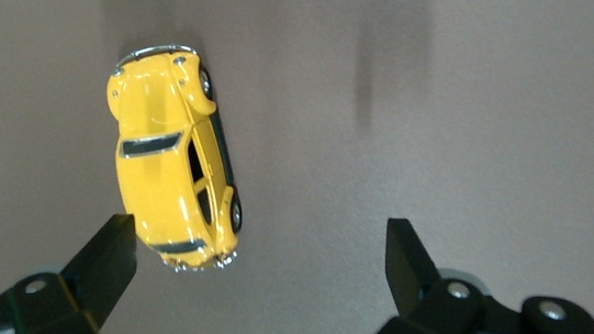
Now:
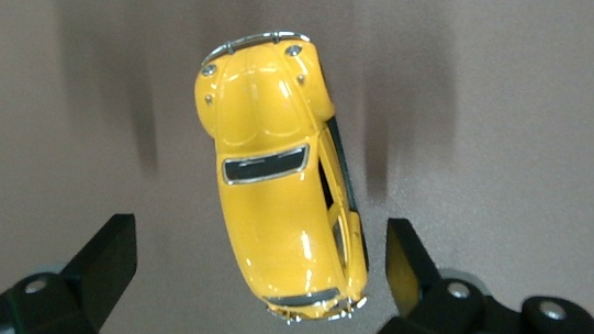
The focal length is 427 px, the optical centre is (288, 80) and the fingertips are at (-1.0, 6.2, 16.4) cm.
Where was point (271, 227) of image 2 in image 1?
[151, 191]
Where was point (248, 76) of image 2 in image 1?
[144, 78]
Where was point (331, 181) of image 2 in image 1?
[202, 160]
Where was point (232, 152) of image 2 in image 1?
[128, 134]
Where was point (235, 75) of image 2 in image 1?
[135, 77]
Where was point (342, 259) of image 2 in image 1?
[207, 218]
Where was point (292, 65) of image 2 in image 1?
[177, 71]
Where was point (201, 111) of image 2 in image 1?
[110, 102]
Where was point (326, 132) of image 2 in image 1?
[205, 122]
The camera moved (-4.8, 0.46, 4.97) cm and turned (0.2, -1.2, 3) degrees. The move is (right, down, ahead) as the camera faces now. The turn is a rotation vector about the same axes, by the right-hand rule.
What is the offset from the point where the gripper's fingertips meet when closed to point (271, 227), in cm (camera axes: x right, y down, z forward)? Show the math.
Match in image 1: (151, 191)
Lens distortion: small
Without the rotation = (151, 191) rotated by (-0.2, 1.2, -3) degrees = (167, 199)
Disparity in x = 167 - 271 = -104 px
Pixels from centre = 167 - 288 = -121 px
Depth = (focal length · move right - pixels from centre · move ahead) / disparity = (427 · (-4.8) - (-121) · 4.97) / (-104) = (-2049.6 - (-601.37)) / (-104) = -1448.23 / (-104) = 13.9 cm
Right of the camera = (x - centre x) · depth / focal length = (271 - 288) · 13.9 / 427 = -0.6 cm
Down from the camera = (y - centre y) · depth / focal length = (227 - 80) · 13.9 / 427 = 4.8 cm
From the fingertips = (right, down, depth) - fingertips = (-0.6, 4.8, 13.9) - (-1.0, 6.2, 16.4) = (0.4, -1.4, -2.5) cm
If I closed now, would that point be between the fingertips? maybe
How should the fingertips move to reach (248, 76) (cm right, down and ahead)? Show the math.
Match in image 1: (144, 78)
Lens distortion: small
Without the rotation = (144, 78) rotated by (-0.2, 1.2, -3) degrees = (154, 87)
Disparity in x = 154 - 248 = -94 px
Pixels from centre = 154 - 288 = -134 px
Depth = (focal length · move right - pixels from centre · move ahead) / disparity = (427 · (-4.8) - (-134) · 4.97) / (-94) = (-2049.6 - (-665.98)) / (-94) = -1383.62 / (-94) = 14.7 cm
Right of the camera = (x - centre x) · depth / focal length = (248 - 288) · 14.7 / 427 = -1.4 cm
Down from the camera = (y - centre y) · depth / focal length = (76 - 80) · 14.7 / 427 = -0.1 cm
From the fingertips = (right, down, depth) - fingertips = (-1.4, -0.1, 14.7) - (-1.0, 6.2, 16.4) = (-0.4, -6.3, -1.7) cm
If I closed now, would that point be between the fingertips? no
